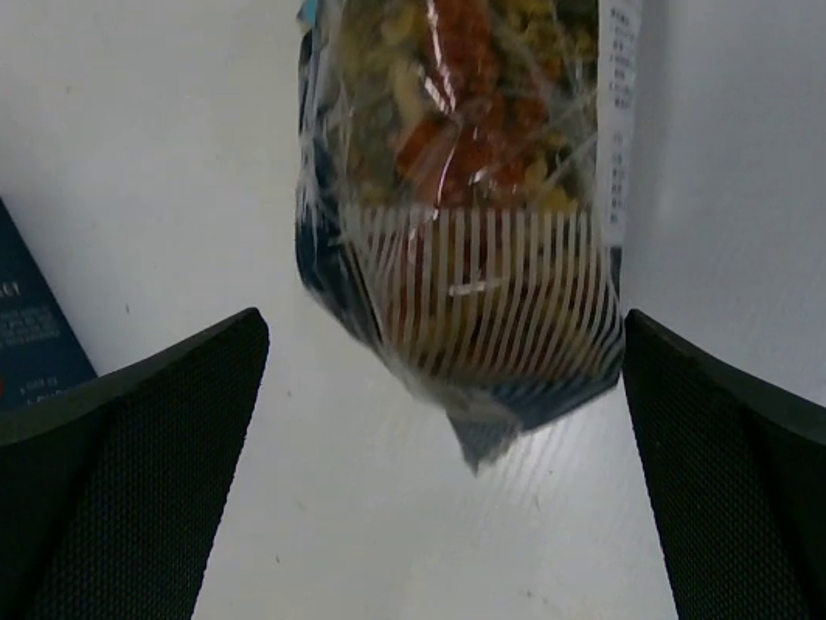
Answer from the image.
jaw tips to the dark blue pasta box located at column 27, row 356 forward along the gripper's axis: 5.2 cm
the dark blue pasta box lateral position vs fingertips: 19.0 cm to the left
